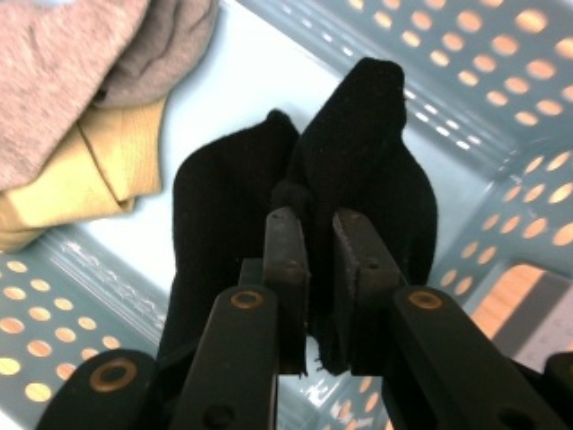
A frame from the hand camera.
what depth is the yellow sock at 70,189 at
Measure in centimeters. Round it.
Depth: 19 cm.

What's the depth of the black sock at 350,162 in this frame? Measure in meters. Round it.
I'd estimate 0.12 m.

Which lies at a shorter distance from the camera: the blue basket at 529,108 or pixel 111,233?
The blue basket at 529,108.

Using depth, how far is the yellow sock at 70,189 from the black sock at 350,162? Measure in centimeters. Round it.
roughly 14 cm

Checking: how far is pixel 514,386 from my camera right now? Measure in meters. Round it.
It's 0.05 m away.

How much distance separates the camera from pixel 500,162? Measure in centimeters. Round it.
Approximately 19 cm.

